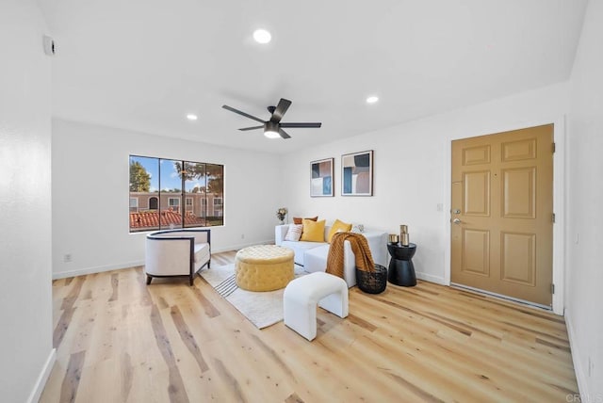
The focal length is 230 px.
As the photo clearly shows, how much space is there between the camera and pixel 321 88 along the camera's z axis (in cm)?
254

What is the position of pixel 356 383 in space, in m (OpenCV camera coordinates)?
(0.38, 1.24, 1.55)

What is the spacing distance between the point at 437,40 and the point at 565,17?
0.77m

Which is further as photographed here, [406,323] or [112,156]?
[112,156]

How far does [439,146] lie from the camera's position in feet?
10.8

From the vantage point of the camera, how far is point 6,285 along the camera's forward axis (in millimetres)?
1112

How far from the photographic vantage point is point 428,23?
1592 mm

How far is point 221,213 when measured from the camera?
17.5 ft

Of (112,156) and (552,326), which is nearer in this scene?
(552,326)

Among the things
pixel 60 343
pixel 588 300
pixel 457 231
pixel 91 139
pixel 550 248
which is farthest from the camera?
pixel 91 139

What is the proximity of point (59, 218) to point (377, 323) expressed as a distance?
189 inches

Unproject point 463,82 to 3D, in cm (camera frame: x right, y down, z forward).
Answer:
(170, -125, 238)

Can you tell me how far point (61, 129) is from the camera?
3543mm

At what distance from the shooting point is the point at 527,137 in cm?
260

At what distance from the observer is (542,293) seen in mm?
2533

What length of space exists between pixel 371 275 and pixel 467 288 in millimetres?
1346

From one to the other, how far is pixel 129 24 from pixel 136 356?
2.52 metres

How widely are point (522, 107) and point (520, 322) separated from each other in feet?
7.73

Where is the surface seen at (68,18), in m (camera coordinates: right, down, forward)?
(-1.62, -1.27, 1.57)

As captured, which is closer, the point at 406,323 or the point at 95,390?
the point at 95,390

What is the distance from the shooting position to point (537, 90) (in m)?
2.52

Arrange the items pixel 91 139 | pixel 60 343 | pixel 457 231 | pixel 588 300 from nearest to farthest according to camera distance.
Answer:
pixel 588 300 < pixel 60 343 < pixel 457 231 < pixel 91 139

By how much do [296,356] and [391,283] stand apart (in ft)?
6.60
